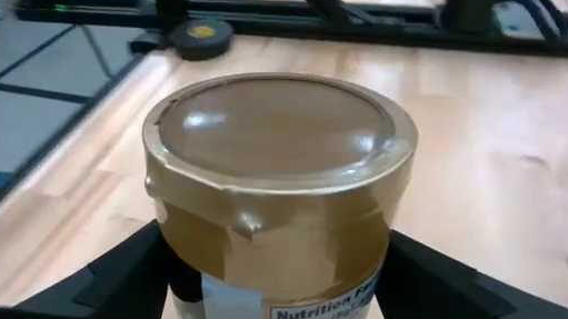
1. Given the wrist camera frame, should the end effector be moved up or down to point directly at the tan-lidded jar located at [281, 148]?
up
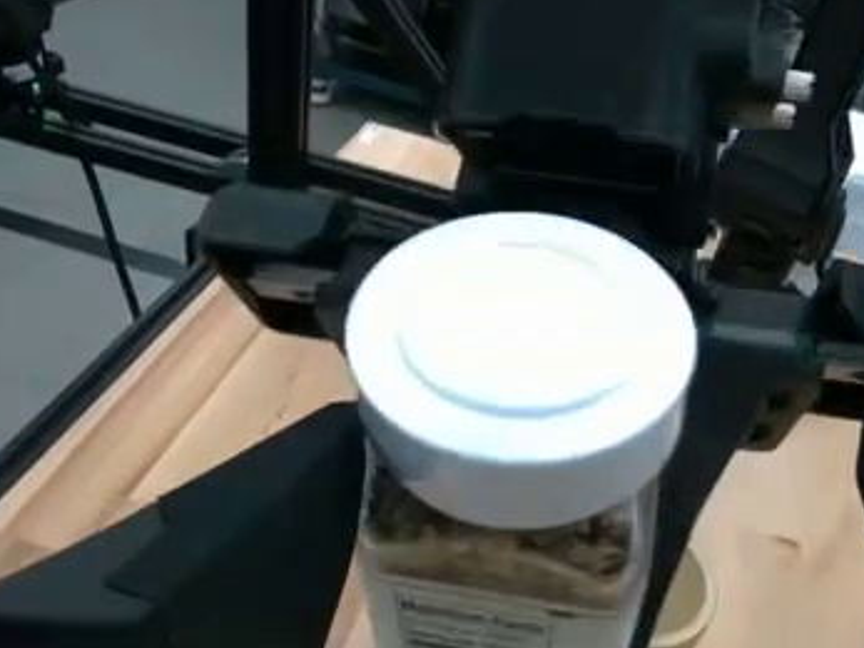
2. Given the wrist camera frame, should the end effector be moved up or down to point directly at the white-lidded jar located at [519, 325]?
up
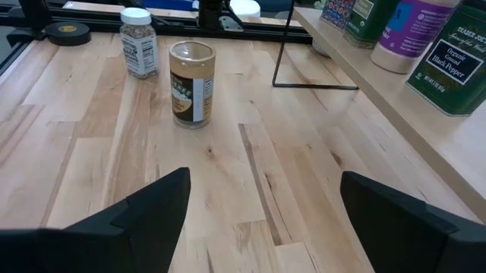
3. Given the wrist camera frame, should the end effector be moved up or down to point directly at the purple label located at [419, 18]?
up
